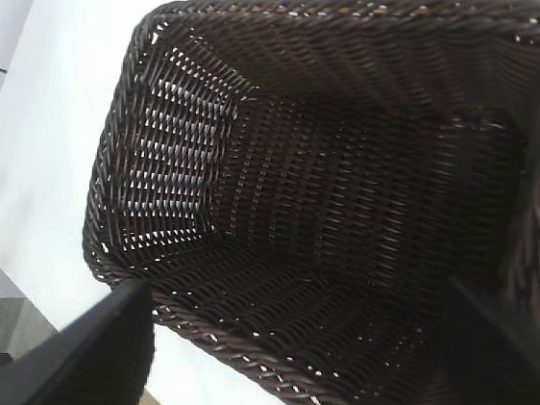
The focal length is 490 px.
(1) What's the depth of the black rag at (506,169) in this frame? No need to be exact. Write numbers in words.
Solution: no black rag in view
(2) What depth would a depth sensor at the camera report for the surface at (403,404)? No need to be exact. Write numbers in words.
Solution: twenty-two centimetres
